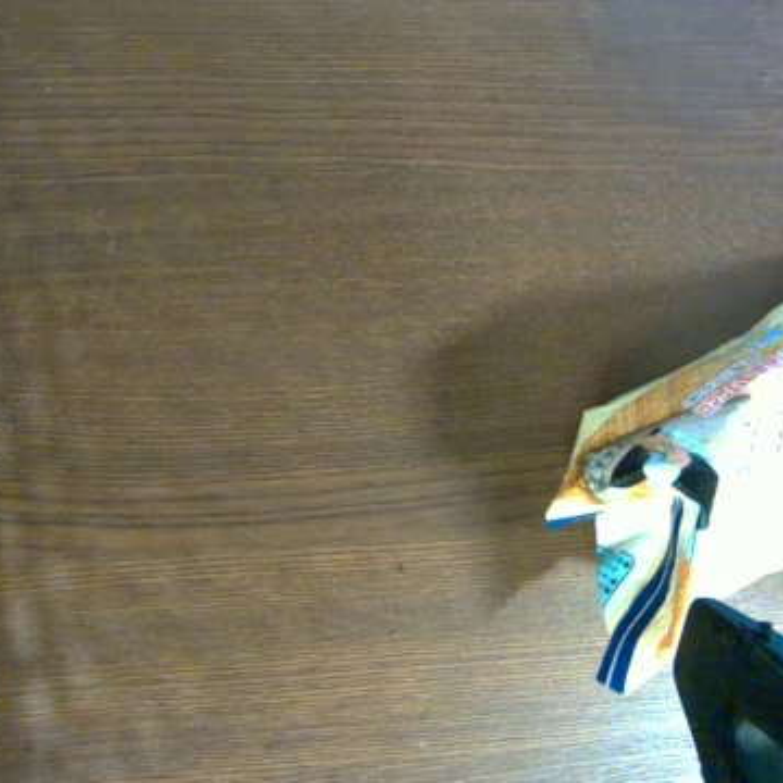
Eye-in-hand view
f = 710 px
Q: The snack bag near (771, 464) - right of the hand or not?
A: Yes.
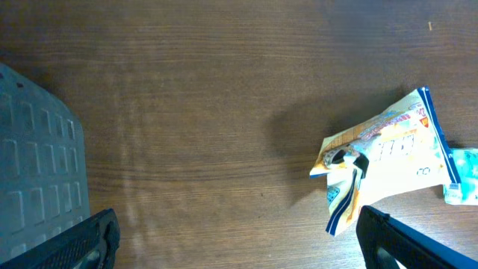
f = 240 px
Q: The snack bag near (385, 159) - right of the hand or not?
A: Yes.
